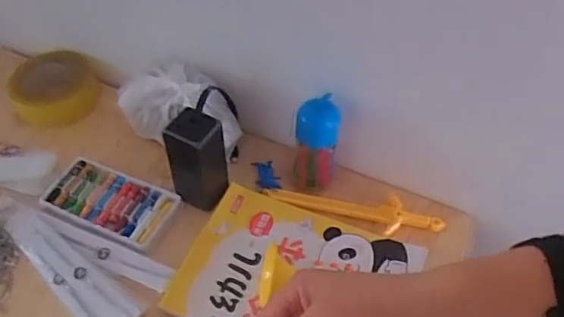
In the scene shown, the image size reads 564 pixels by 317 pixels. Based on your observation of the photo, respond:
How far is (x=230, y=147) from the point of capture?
2.361 ft

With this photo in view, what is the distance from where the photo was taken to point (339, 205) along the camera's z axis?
69.6cm

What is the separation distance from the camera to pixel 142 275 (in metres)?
0.636

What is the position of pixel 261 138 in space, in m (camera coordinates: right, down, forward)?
(-0.027, -0.027, 0.760)

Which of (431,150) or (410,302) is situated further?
(431,150)

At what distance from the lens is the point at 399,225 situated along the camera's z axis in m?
0.677

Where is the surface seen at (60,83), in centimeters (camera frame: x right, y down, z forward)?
(-33.3, -11.2, 83.8)

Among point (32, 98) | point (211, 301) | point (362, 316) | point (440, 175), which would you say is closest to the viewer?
point (362, 316)

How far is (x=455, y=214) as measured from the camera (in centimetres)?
69.7

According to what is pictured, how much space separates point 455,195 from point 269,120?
0.848 ft

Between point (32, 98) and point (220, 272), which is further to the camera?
point (32, 98)

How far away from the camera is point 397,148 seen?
0.694 m

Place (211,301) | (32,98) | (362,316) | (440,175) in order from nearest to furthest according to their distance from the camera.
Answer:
1. (362,316)
2. (211,301)
3. (440,175)
4. (32,98)

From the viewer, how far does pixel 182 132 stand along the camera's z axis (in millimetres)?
621

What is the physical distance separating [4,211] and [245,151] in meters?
0.313

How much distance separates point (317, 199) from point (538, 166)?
10.15 inches

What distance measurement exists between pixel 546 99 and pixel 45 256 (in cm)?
56.6

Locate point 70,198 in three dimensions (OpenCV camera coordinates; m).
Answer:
(-0.267, 0.050, 0.705)

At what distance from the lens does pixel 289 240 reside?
2.182 feet

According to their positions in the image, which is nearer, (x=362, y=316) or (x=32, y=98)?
(x=362, y=316)

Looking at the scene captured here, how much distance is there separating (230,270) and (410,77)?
0.299 meters

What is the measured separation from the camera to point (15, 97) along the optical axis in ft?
2.638

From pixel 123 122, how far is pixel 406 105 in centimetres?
41.4
